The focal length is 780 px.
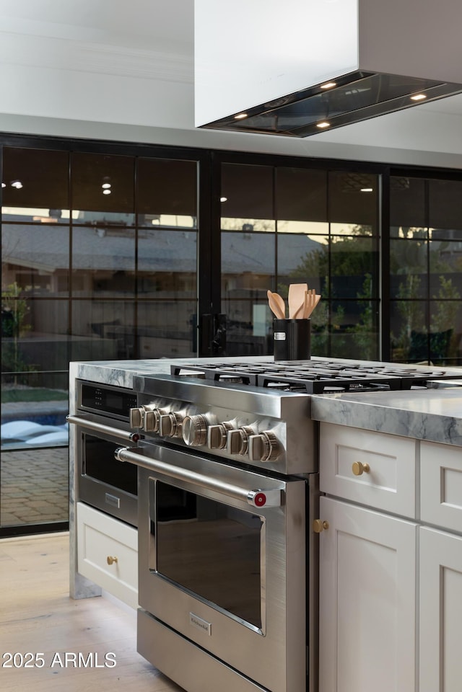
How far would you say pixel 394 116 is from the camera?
16.1ft

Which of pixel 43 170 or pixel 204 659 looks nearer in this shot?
pixel 204 659

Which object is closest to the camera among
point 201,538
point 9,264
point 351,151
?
point 201,538

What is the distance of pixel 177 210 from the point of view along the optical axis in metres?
4.30

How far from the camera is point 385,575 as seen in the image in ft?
5.07

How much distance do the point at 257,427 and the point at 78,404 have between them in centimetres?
136

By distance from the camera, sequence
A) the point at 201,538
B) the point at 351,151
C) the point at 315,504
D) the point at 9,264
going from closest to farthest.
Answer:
1. the point at 315,504
2. the point at 201,538
3. the point at 9,264
4. the point at 351,151

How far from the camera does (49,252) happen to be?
13.3ft

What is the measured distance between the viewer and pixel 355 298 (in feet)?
15.6

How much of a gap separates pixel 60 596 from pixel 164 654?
0.98 m

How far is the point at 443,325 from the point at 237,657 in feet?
11.7

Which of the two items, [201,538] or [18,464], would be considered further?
[18,464]

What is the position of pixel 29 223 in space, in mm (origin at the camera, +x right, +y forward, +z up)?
(-1040, 3996, 631)

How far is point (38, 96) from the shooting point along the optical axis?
13.0ft

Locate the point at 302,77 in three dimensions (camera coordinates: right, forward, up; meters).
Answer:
(0.19, 2.06, 0.71)

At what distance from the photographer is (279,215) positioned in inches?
178

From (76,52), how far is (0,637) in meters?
2.86

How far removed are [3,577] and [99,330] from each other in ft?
4.58

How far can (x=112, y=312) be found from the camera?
4.18m

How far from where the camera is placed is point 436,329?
5027 millimetres

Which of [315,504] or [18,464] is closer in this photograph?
[315,504]

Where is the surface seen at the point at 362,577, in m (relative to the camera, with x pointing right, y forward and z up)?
(0.27, 1.60, -0.48)

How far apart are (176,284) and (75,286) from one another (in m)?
0.56
